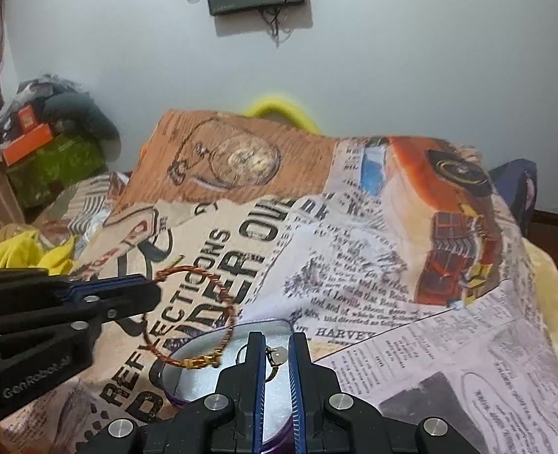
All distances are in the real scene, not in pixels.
Between the spot at pixel <328, 254> and the spot at pixel <60, 203>, the distance is 44.2 inches.
The actual distance between the spot at pixel <324, 83> and the spot at pixel <174, 128> is close to 33.0 inches.
In the real scene, the spot at pixel <205, 47> and the spot at pixel <470, 404> are separated by 58.5 inches, point to point.
Weighing the spot at pixel <470, 404> against the spot at pixel <324, 83> for camera distance, the nearer is the spot at pixel <470, 404>.
The camera's distance to the spot at pixel <205, 47> comes out to 47.2 inches.
Ranking the spot at pixel <328, 254> and the spot at pixel <156, 57> by depth, the farther comes out as the spot at pixel <156, 57>.
